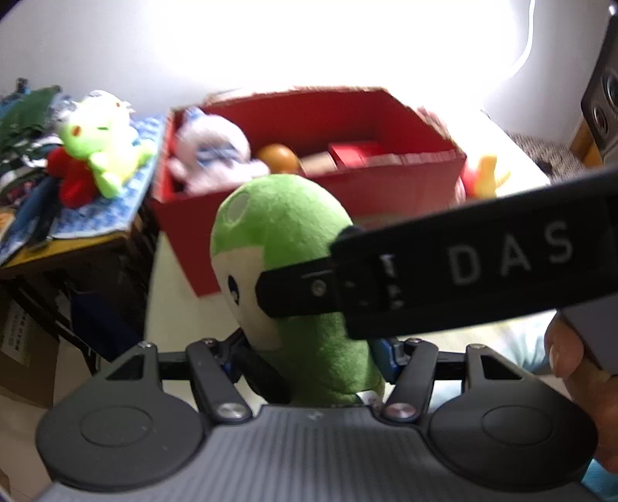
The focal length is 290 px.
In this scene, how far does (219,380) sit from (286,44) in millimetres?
799

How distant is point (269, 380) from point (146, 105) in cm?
84.3

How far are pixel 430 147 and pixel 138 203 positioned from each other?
17.19 inches

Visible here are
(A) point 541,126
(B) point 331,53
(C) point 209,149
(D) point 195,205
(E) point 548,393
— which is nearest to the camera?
(E) point 548,393

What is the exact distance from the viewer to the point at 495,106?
0.847 metres

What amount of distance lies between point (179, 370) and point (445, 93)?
0.871 m

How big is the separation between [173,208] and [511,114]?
4.134 ft

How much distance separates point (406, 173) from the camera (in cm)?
26.4

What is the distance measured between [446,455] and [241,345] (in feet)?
0.322

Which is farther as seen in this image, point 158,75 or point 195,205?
point 158,75

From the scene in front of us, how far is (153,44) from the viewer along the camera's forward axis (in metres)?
0.496

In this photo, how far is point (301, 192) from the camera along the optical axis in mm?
110

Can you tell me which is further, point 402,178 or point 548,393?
point 402,178

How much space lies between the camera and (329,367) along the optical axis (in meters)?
0.109

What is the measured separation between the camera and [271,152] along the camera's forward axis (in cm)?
35.5

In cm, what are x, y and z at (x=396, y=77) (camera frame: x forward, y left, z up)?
(73.0, -23.7, 54.8)

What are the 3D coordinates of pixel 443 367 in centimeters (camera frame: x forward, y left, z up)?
(9.1, -4.5, -3.9)

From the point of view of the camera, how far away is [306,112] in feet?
1.201

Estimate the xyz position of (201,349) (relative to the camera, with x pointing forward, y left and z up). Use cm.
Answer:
(9.3, 4.2, -3.3)

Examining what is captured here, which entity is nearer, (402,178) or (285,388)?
(285,388)

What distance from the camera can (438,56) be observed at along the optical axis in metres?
0.680

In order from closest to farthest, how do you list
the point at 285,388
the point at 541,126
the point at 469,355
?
the point at 469,355, the point at 285,388, the point at 541,126

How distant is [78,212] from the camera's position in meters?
0.370
